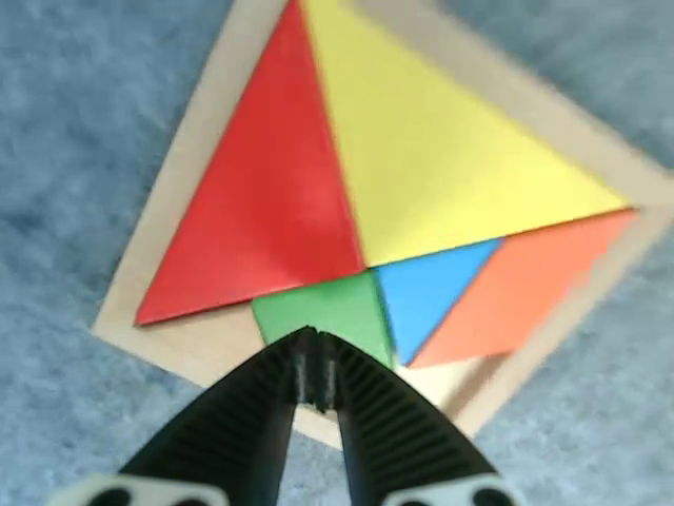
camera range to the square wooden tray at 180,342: 0.142 meters
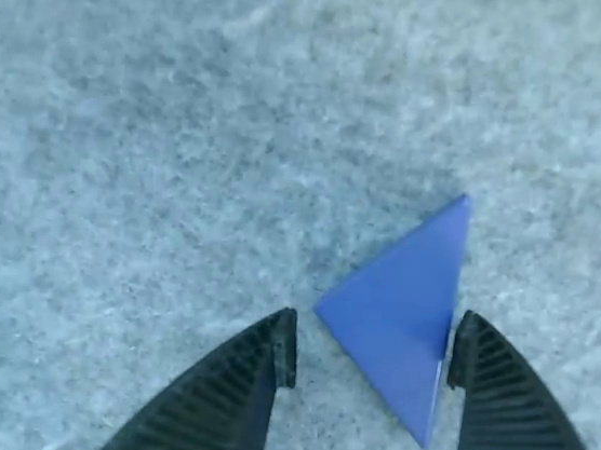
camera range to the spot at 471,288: 0.122 meters
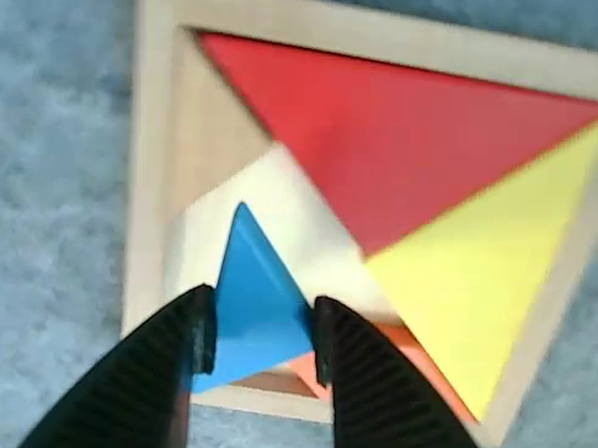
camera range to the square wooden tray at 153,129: 0.133 meters
